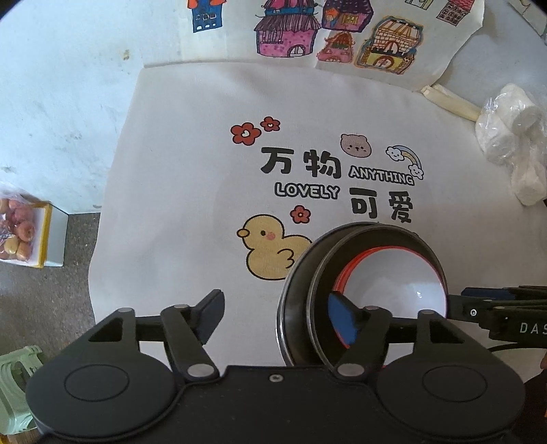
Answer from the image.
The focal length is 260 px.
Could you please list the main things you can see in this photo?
Printed tablecloth, bowls, black gripper, plastic bag, box
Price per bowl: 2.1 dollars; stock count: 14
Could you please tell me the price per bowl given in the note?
The price per bowl is 2.1 dollars.
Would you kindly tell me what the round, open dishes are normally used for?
Holding or serving food
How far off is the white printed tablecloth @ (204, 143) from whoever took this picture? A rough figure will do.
approx. 26 centimeters
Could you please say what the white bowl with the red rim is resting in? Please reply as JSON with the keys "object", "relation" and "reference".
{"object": "white bowl with red rim", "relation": "in", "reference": "dark bowl"}
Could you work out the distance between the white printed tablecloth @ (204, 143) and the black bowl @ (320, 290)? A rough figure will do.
approx. 20 centimeters
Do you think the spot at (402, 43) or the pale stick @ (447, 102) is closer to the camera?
the spot at (402, 43)
